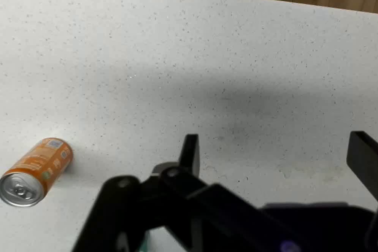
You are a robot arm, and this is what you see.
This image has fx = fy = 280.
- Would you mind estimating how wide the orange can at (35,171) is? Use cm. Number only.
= 5.7
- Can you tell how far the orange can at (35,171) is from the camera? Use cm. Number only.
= 35.9
